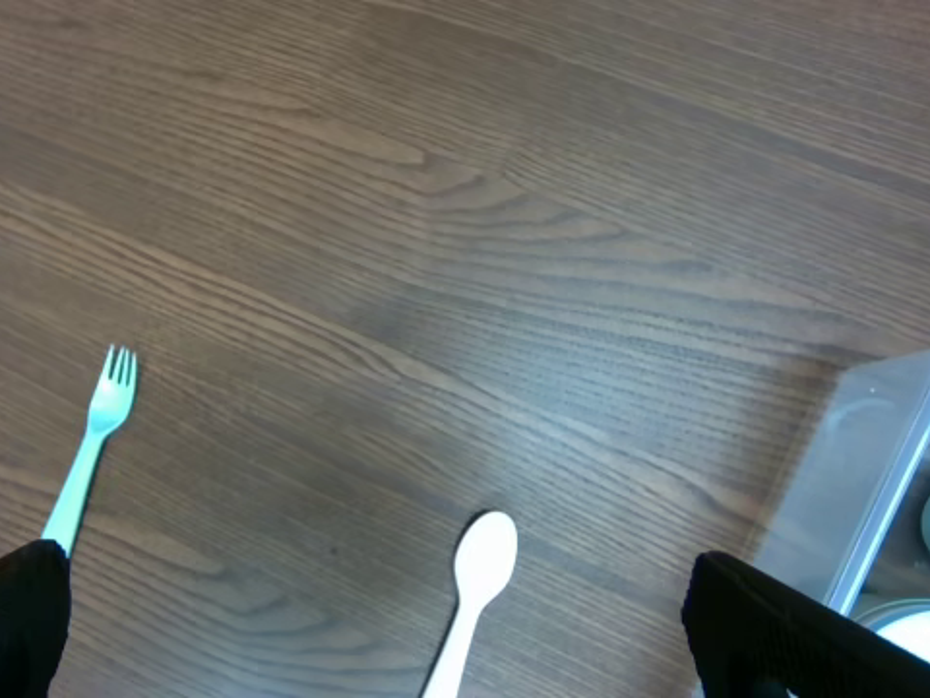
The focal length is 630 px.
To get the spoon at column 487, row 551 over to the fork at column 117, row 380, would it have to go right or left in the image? left
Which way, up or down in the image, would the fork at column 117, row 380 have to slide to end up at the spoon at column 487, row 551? down
